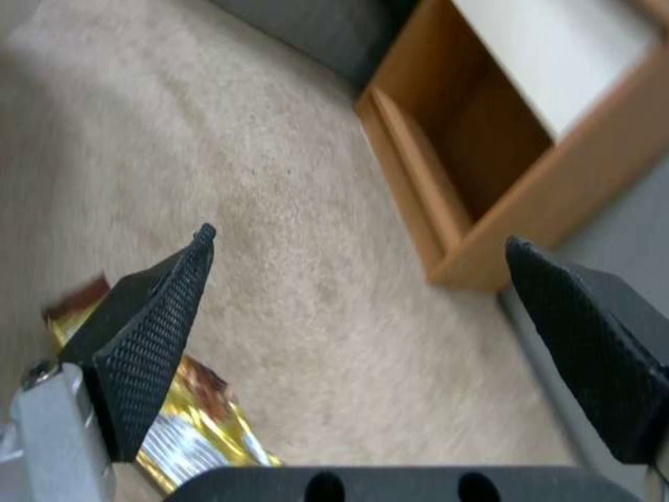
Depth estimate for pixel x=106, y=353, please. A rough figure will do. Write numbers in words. seven centimetres
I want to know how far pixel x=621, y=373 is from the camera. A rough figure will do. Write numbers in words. seven centimetres
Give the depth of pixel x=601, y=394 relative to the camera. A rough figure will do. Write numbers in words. eight centimetres
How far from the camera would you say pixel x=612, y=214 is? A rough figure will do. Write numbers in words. sixty-five centimetres
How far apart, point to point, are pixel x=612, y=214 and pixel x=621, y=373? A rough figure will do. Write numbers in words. seventy-four centimetres
